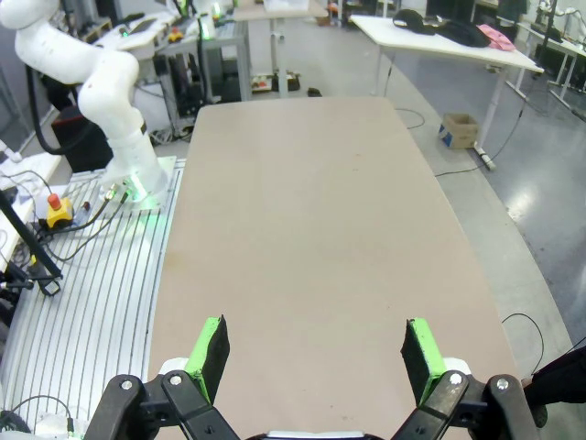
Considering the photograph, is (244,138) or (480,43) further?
(480,43)

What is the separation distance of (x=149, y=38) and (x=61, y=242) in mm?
1955

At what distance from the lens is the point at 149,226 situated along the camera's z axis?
2.791ft

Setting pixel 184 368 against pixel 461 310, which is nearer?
pixel 184 368

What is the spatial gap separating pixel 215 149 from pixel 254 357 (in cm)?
55.3

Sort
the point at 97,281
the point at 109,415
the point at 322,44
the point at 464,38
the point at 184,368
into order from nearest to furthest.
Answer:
the point at 109,415 < the point at 184,368 < the point at 97,281 < the point at 464,38 < the point at 322,44

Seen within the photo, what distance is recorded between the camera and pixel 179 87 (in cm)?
243.0

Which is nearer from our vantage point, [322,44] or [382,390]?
[382,390]

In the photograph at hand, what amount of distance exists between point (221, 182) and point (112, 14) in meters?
6.176

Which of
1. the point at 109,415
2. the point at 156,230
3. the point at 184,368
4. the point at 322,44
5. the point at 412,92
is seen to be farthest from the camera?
the point at 322,44

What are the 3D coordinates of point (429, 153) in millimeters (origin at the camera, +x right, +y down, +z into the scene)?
(1056, -611, 2343)

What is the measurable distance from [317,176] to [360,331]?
0.378 meters

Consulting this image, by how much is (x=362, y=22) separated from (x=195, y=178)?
1707mm

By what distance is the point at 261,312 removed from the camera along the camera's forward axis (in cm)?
52.9

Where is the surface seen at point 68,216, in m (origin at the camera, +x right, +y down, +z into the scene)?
(-0.681, -0.048, 0.836)

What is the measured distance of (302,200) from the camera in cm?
69.4

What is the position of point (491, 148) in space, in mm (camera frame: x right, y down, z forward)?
(1710, -722, 2422)

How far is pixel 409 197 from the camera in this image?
2.277 ft

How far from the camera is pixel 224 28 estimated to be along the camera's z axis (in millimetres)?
2226

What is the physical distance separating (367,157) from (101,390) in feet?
2.687

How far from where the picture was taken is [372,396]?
43.0 centimetres

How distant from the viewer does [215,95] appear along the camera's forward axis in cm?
267.7

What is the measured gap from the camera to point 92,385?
56.1cm
